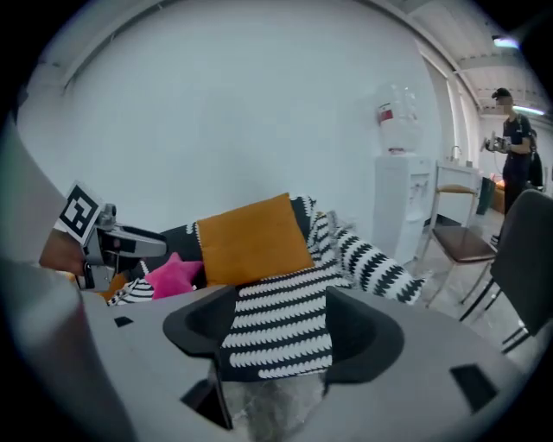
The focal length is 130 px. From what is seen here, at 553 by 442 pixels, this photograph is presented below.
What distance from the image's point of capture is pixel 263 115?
616 mm

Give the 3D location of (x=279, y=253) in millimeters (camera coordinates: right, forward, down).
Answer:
(3, 593, 144)

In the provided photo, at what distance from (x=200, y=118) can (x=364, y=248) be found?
1.027m

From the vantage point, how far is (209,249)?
0.607 meters

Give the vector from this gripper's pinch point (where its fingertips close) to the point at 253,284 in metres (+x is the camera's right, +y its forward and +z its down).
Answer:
(-0.110, 0.460, 0.235)

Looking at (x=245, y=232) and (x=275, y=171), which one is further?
(x=275, y=171)

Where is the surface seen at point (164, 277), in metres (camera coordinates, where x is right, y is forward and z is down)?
(-0.579, 0.508, 0.280)

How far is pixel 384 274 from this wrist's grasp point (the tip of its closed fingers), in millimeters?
367

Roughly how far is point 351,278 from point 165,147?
1.181 meters

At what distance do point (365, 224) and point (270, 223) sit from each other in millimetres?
831

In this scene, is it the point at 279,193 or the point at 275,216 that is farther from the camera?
the point at 279,193

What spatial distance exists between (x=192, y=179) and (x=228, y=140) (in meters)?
0.320

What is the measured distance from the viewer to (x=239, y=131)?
0.633 m

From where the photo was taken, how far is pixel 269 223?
628mm

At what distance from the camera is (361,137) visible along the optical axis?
716mm

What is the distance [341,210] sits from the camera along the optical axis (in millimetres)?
894

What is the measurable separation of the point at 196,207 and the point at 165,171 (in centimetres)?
31.4

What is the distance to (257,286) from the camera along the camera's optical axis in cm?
55.5

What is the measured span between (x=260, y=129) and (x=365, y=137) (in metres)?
0.716

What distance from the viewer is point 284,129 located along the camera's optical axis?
2.171 ft

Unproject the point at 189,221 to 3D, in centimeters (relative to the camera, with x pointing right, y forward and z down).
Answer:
(-59.2, 77.1, -0.6)

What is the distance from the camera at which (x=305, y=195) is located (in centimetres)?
79.0

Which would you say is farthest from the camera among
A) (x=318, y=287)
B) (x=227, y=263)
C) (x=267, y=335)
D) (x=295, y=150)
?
(x=295, y=150)

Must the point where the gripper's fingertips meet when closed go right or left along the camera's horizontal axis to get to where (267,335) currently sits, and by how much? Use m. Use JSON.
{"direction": "left", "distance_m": 0.031}

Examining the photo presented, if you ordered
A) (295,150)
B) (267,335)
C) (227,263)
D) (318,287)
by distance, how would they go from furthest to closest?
1. (295,150)
2. (227,263)
3. (318,287)
4. (267,335)

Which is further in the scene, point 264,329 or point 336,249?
point 336,249

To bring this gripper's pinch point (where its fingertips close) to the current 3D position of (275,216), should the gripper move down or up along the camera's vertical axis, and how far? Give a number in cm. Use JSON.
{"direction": "up", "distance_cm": 8.3}
